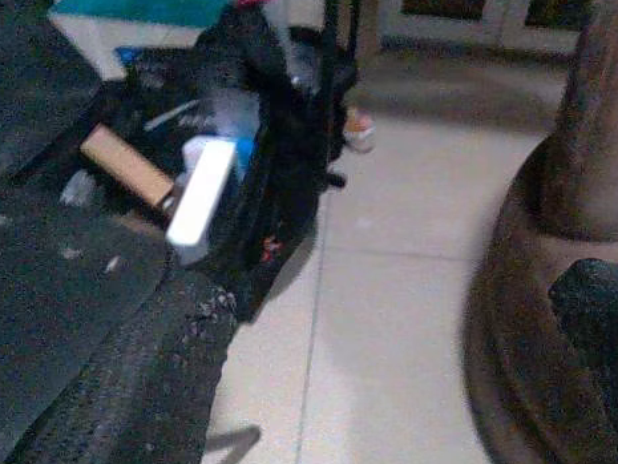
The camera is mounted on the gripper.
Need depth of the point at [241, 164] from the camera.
995 mm
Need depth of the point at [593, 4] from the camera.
491 mm
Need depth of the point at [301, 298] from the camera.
987 mm
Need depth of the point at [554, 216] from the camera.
575 mm
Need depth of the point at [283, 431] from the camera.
812 mm
